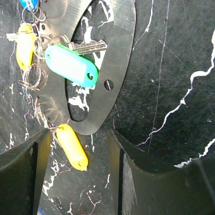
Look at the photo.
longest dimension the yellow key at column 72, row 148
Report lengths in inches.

2.0 inches

